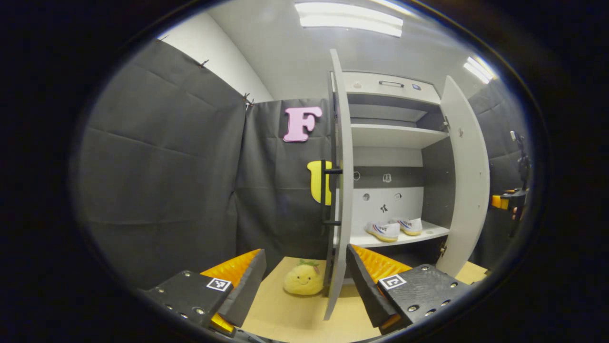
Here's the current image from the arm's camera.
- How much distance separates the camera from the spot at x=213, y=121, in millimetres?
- roughly 213 millimetres
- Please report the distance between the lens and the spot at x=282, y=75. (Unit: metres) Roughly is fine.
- roughly 0.43 metres
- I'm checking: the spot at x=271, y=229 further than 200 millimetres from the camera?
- yes
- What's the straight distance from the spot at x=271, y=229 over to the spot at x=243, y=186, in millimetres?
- roughly 112 millimetres
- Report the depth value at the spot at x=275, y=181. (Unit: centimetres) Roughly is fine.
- roughly 28 centimetres
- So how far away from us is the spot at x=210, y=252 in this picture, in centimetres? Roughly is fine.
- roughly 19 centimetres
